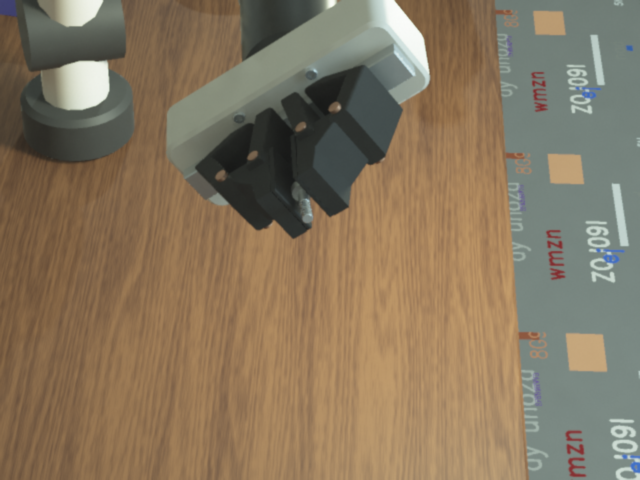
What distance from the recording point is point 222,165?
71.9cm

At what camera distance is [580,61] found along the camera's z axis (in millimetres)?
2790

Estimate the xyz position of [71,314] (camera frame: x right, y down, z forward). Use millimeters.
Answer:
(-153, 46, 1149)

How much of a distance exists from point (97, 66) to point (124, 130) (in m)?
0.051

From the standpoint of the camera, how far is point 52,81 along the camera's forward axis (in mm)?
1249

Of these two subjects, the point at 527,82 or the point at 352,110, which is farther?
the point at 527,82

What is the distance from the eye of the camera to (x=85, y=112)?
1257 millimetres

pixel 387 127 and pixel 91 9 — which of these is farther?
pixel 91 9

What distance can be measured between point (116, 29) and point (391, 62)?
21.70 inches

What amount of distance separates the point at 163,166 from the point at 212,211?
0.199ft

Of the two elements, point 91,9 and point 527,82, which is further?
point 527,82

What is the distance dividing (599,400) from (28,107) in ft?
3.708

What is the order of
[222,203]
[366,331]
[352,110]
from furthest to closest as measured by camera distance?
1. [366,331]
2. [222,203]
3. [352,110]

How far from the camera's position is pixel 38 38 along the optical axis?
1210 mm

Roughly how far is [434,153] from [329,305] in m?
0.176

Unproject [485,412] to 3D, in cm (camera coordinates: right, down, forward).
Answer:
(9.6, 10.0, 108.6)

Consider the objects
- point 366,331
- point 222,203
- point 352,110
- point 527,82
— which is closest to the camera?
point 352,110

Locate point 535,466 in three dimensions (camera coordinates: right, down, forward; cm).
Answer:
(24.6, 25.9, 213.5)

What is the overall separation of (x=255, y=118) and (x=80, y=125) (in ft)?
1.824

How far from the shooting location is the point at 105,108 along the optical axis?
4.137 ft

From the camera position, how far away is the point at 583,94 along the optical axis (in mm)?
2722

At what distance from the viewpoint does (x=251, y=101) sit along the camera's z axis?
0.716 metres

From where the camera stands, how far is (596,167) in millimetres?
2583
